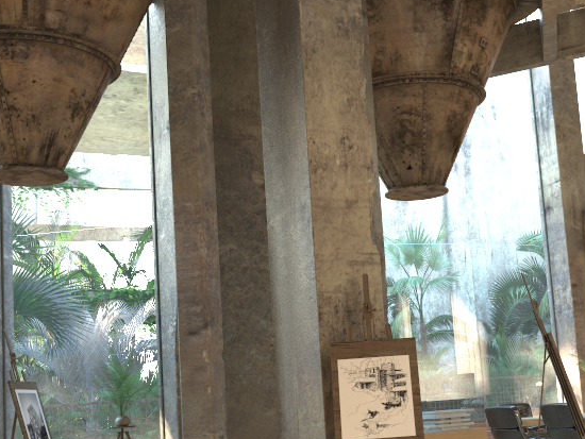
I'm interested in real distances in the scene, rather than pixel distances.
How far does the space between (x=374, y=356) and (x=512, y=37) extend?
7.61 metres

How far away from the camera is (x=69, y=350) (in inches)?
1715

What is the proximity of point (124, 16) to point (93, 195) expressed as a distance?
5221 centimetres

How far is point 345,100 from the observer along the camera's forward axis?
8359mm

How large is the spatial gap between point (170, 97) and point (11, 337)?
31.5 metres

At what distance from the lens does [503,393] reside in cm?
5092

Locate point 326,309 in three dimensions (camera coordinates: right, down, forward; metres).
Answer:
(0.28, 0.76, 7.87)

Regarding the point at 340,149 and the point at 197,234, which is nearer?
the point at 340,149

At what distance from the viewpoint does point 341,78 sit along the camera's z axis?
8.39 metres

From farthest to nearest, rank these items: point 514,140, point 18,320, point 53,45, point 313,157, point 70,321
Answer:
point 514,140
point 18,320
point 70,321
point 53,45
point 313,157

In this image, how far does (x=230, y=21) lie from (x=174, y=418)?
16.3 ft

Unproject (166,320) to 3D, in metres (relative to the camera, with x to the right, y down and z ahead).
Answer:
(-1.54, 1.25, 11.64)

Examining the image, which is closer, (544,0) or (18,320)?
(544,0)

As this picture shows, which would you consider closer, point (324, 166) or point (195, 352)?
point (324, 166)

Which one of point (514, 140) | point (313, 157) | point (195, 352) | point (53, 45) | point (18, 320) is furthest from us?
point (514, 140)

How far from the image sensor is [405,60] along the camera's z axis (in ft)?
37.0

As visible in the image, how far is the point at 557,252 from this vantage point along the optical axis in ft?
51.2

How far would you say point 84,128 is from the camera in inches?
410

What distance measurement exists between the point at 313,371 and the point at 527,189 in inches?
2078

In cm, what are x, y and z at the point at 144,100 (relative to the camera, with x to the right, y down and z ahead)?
(-778, -626, 5081)

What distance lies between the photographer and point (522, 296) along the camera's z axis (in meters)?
55.9

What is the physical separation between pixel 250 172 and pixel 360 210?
375 cm

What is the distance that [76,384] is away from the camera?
42.6 m
